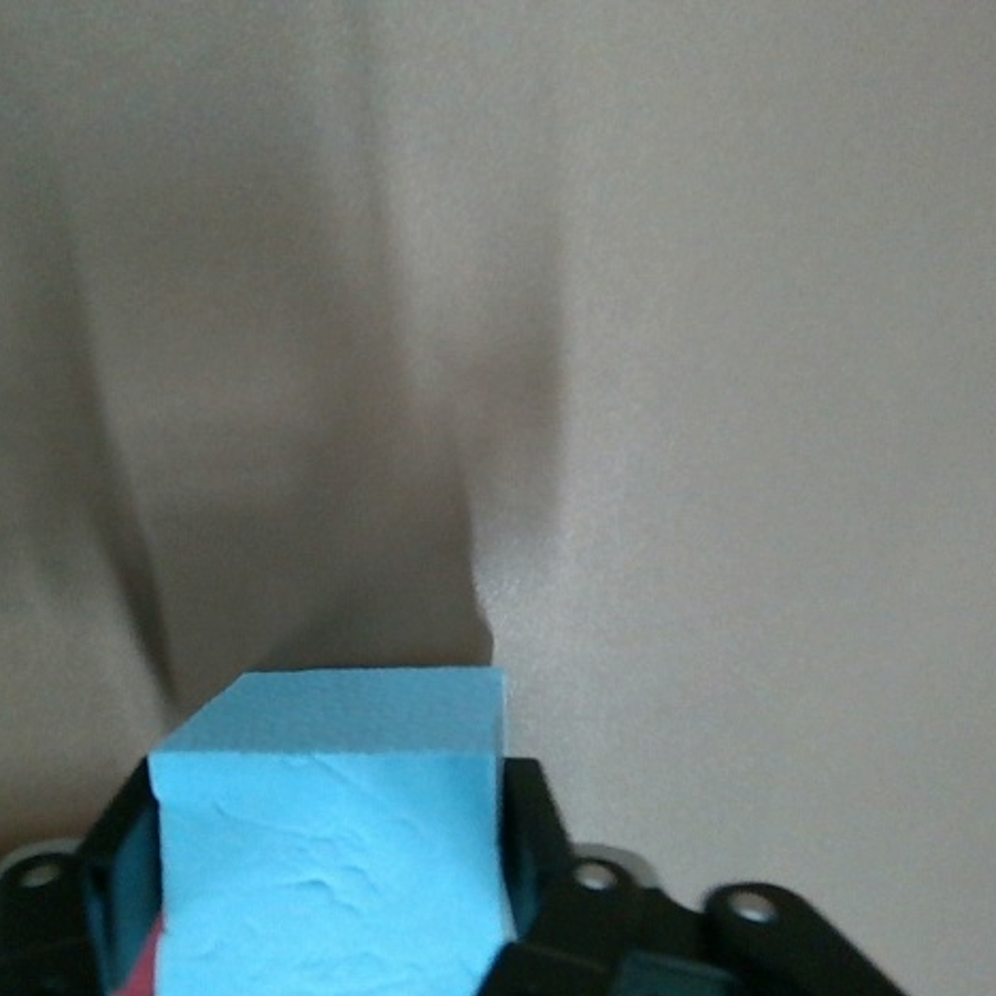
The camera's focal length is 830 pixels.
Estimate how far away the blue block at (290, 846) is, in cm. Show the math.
Actual size ≈ 5.6 cm
Edge pixels: (161, 849), (496, 843)
Size in the image = √((496 − 161)² + (849 − 843)²) = 335 px
Depth = focal length × actual size / size in the image = 830 × 5.6 / 335 = 13.9 cm
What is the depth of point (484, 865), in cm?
13.8
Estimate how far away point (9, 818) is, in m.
0.198
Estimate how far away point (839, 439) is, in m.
0.170
